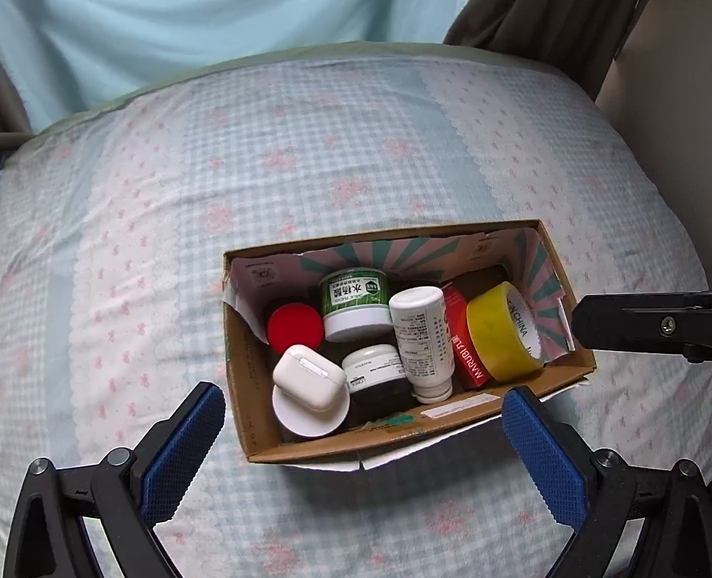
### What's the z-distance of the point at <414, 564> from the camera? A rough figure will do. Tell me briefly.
It's 10 inches away.

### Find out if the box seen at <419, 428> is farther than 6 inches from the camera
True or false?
True

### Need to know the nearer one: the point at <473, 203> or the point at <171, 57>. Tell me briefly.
The point at <473, 203> is the nearer one.

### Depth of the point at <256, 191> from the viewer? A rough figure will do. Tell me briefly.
The point at <256, 191> sits about 16 inches away.

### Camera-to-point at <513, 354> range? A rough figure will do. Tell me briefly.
The depth is 11 inches.

